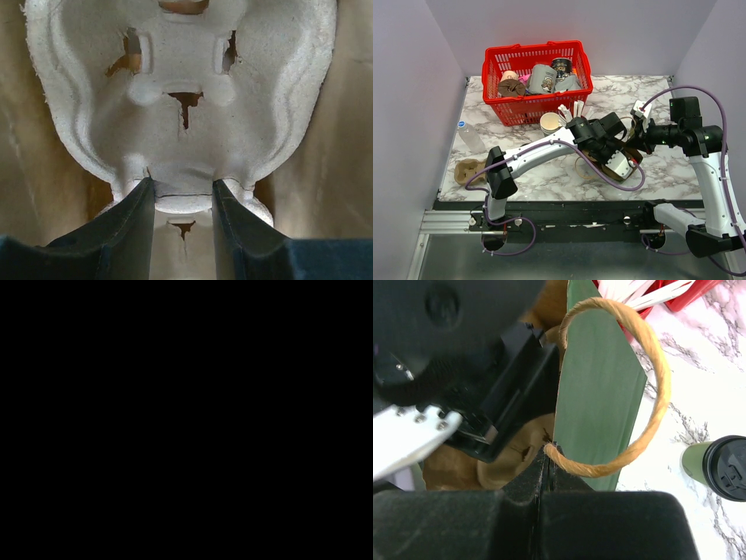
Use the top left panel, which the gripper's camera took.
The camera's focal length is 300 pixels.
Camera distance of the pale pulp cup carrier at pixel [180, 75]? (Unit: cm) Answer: 14.8
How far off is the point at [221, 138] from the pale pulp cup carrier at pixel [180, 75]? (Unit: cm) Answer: 3.7
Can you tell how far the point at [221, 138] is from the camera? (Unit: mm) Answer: 146
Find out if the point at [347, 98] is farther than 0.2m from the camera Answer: No.
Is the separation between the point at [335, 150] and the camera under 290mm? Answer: Yes.
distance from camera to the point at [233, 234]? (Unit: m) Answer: 0.077
